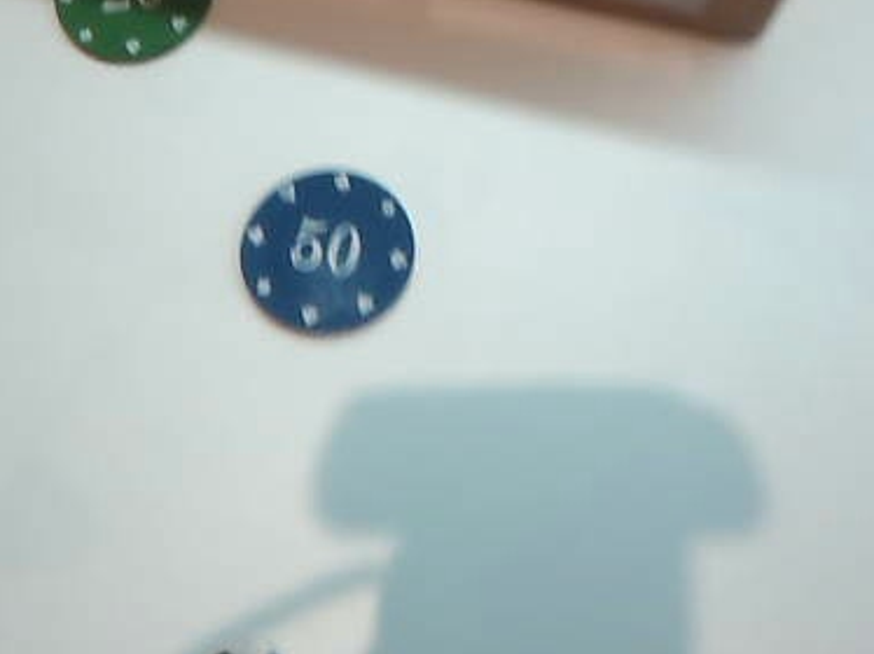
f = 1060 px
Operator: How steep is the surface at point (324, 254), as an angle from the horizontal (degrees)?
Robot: 1 deg
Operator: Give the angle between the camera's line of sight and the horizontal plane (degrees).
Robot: 77 deg
